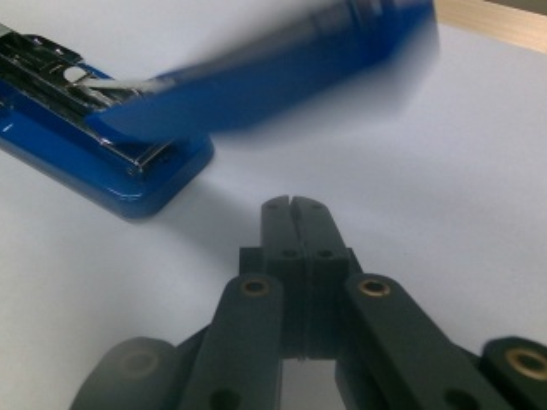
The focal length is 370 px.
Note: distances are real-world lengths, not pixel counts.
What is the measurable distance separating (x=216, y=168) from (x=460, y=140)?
11.0cm

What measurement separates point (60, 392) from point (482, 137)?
19.0 centimetres

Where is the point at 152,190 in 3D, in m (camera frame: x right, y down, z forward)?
(-0.044, -0.005, 0.134)

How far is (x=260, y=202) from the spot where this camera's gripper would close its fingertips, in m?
0.035

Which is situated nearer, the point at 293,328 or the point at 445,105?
the point at 293,328

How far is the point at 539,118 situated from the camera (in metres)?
0.181

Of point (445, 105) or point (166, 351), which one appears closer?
point (166, 351)

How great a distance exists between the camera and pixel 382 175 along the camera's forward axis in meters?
0.156

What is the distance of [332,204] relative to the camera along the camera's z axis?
0.480 ft

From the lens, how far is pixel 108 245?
5.18 inches

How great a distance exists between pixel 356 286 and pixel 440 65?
0.590 feet

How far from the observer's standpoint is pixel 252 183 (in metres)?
0.151

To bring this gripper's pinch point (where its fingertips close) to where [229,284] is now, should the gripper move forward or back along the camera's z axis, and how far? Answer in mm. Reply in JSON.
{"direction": "back", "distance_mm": 42}

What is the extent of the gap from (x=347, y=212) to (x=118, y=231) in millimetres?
86

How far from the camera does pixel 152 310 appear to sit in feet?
0.387

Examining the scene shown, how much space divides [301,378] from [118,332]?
0.189ft

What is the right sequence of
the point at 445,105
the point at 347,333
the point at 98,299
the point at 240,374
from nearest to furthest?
the point at 240,374, the point at 347,333, the point at 98,299, the point at 445,105

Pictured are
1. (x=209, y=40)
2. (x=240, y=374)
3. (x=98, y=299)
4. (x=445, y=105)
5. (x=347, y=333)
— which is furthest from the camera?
(x=209, y=40)

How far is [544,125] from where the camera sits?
17.8cm

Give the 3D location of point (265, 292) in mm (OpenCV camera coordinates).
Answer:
(-1, 16, 68)

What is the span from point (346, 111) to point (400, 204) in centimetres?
5.7

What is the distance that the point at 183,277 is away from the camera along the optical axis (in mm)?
125

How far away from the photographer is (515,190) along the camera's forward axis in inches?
6.03

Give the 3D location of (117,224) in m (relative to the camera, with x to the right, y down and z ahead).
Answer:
(-0.059, 0.007, 0.137)

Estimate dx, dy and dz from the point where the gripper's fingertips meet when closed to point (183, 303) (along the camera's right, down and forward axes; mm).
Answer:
(-33, 26, 7)

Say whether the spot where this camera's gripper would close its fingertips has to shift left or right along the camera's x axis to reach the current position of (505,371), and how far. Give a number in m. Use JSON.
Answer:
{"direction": "right", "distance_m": 0.028}

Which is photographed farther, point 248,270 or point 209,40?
point 209,40
